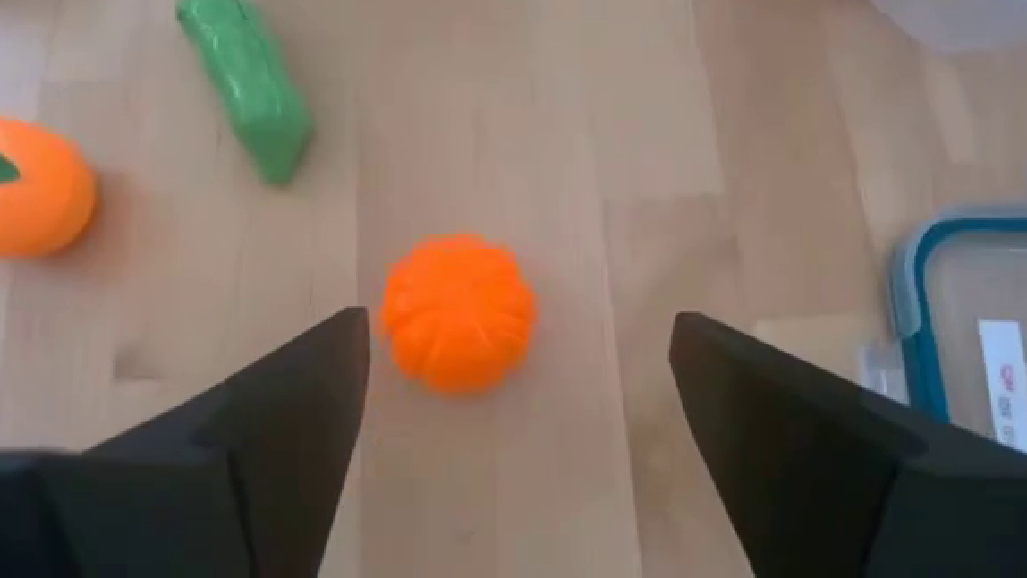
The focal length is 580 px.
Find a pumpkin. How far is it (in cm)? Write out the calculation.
Location: (457, 312)
Endpoints: (458, 235), (458, 394)
Size in the image = 394 − 235 = 159 px
Physical size ≈ 5.2 cm
Depth = focal length × physical size / size in the image = 580 × 5.2 / 159 = 19.0 cm
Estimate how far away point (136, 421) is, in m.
0.216
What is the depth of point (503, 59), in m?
0.242
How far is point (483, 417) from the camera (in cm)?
20.7
